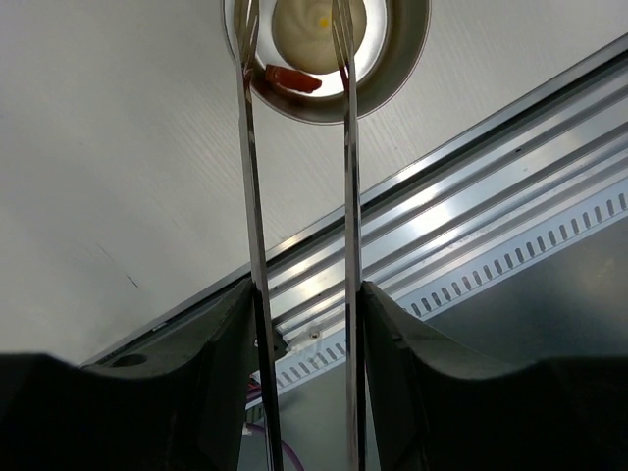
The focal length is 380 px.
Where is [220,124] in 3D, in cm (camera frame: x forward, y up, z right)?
(28.8, 8.7, -7.2)

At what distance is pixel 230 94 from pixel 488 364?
26.5 centimetres

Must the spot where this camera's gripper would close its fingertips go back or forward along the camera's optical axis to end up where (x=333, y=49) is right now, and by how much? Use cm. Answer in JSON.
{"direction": "forward", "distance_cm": 8.7}

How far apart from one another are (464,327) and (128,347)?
13.37 inches

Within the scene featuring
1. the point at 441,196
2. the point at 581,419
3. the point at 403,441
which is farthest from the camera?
the point at 441,196

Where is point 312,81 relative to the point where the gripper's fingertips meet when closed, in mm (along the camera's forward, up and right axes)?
(102, 123, 0)

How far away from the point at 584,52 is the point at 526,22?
0.06 meters

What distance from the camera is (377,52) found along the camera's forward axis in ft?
0.85

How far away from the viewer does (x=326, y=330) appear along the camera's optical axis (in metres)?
0.38

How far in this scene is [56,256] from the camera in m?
0.33

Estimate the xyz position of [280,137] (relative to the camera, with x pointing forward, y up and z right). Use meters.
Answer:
(0.296, 0.078, -0.027)

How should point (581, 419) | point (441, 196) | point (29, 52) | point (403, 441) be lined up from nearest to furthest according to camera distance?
point (581, 419) < point (403, 441) < point (29, 52) < point (441, 196)

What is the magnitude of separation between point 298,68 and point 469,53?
13.0 centimetres

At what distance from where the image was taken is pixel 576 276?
14.85 inches

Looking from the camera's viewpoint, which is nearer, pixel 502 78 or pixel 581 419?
pixel 581 419

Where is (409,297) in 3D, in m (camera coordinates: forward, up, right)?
(0.372, -0.057, 0.092)

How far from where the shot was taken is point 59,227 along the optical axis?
313 millimetres

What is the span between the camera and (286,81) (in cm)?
25.0

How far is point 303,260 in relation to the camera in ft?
1.13

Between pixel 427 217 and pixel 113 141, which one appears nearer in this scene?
pixel 113 141

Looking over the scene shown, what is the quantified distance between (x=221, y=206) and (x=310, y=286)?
0.11 metres

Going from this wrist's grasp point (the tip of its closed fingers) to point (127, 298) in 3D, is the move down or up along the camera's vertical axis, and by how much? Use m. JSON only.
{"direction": "down", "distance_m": 0.035}

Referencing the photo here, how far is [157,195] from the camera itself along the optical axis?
1.011 feet

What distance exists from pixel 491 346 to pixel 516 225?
143 mm

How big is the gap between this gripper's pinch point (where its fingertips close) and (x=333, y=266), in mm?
202

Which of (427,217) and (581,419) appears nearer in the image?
(581,419)

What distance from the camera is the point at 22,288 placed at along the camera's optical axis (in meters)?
0.34
